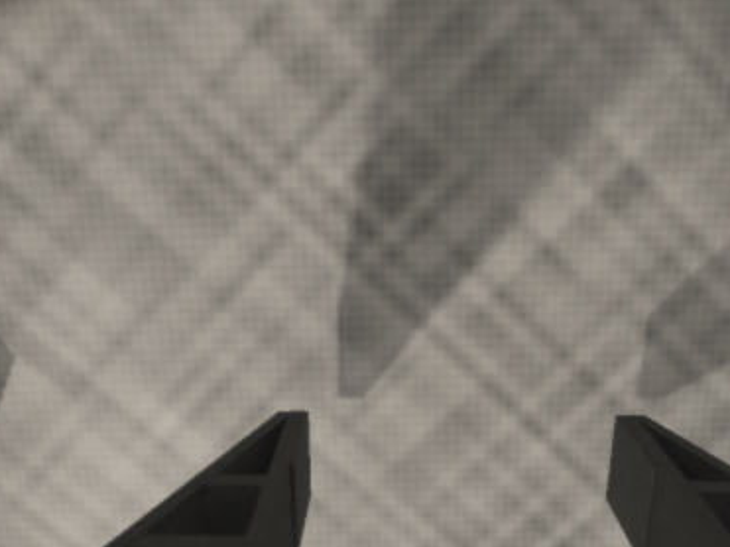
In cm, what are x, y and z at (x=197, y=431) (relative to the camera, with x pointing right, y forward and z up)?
(-2.8, 10.8, -2.6)

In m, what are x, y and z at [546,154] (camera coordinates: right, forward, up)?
(0.027, 0.096, 0.018)

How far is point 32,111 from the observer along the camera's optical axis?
0.10 meters

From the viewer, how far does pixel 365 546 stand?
11.2cm

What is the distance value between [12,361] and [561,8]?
100mm

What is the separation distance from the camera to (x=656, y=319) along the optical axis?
0.10 metres

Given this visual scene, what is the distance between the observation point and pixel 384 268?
101 millimetres

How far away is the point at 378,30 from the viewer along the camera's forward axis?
3.68 inches

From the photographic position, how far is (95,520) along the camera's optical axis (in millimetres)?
113

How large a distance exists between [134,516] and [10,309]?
0.04 metres

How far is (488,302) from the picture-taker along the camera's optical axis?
102 millimetres

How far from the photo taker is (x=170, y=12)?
94 millimetres

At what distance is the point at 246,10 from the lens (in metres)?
0.09

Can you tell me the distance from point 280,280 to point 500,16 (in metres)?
0.05

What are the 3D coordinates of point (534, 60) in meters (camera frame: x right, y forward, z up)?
(0.024, 0.093, 0.030)
